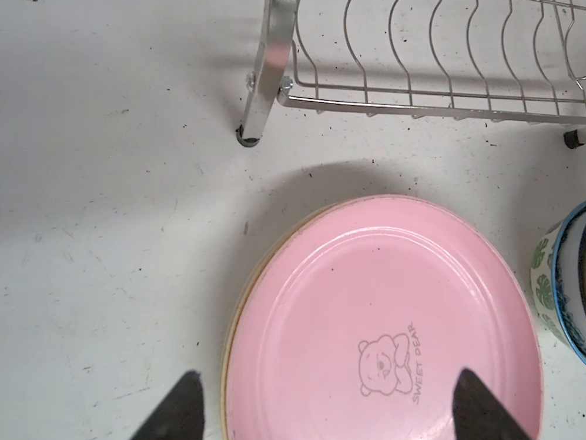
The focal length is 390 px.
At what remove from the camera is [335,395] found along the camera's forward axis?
25.4 cm

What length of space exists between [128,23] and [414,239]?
0.782ft

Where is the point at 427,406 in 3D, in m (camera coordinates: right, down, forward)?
(0.088, 0.110, 0.267)

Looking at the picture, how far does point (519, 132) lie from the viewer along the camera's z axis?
1.109 ft

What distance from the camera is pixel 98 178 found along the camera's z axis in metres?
0.254

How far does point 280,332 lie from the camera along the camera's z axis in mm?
246

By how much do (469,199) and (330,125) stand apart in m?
0.131

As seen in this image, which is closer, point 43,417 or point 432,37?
point 43,417

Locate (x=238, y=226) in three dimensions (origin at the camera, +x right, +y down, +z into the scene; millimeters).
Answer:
(-35, 2, 271)

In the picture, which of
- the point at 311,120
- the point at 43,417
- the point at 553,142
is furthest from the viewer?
the point at 553,142

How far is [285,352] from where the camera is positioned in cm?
24.7

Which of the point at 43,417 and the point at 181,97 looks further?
the point at 181,97

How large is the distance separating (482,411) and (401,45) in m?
0.295

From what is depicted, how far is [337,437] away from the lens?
0.252 metres

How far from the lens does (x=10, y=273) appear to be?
0.786ft

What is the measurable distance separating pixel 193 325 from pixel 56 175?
4.61 inches

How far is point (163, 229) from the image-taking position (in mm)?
260

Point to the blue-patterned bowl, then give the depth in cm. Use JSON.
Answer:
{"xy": [565, 305], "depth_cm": 26.0}

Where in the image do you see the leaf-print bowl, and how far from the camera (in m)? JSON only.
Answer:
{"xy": [541, 270], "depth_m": 0.285}
